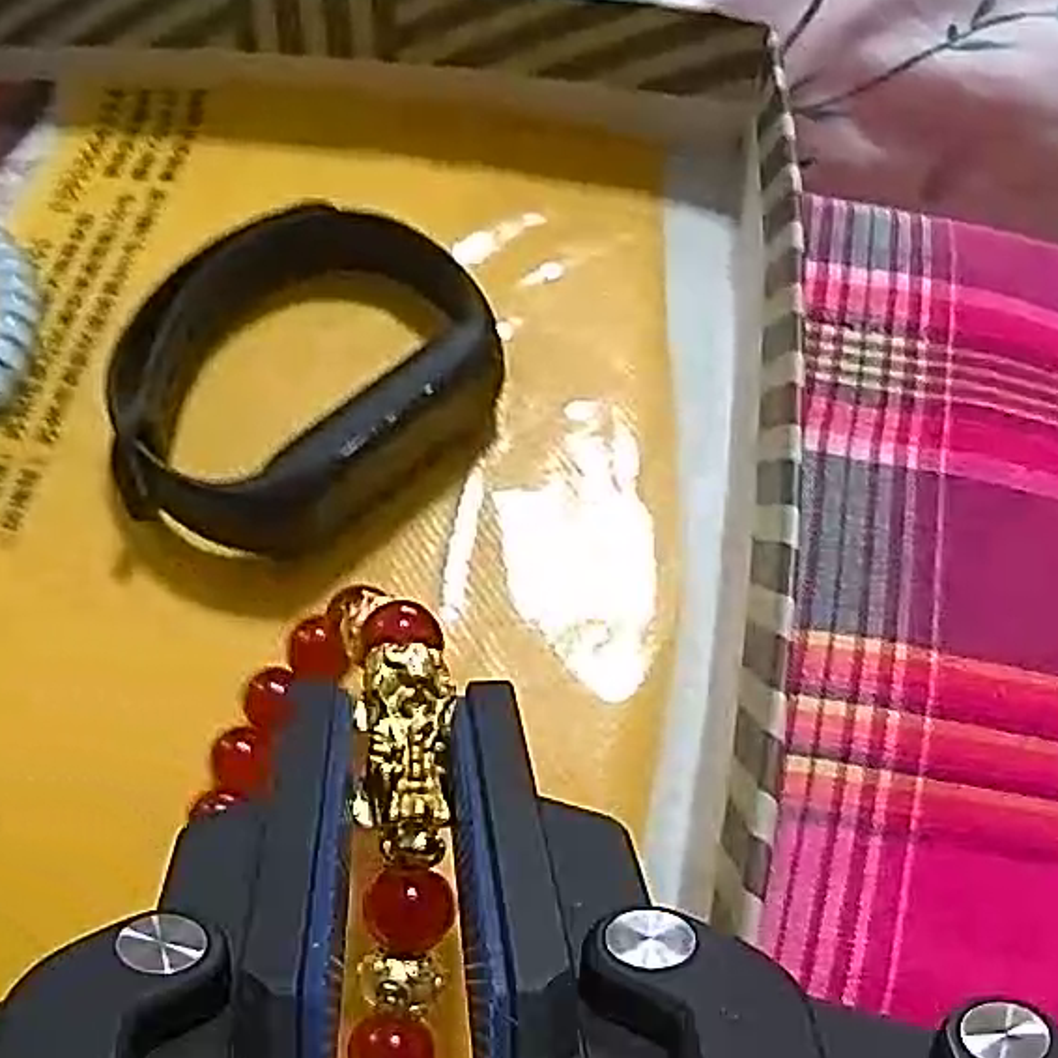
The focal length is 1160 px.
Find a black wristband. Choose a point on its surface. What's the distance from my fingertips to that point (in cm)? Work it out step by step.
Where the fingertips would meet: at (398, 749), depth ≈ 12.9 cm
Black wristband: at (352, 462), depth ≈ 16.7 cm
Forward = object depth - fingertip depth = 16.7 - 12.9 = 3.8 cm
Right of the fingertips ≈ -0.6 cm
Down from the fingertips ≈ -3.2 cm
Total distance = √(forward² + right² + down²) = √(3.8² + (-0.6)² + (-3.2)²) = 5.0 cm
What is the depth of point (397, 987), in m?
0.124
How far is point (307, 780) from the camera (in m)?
0.100
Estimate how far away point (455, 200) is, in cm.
21.8
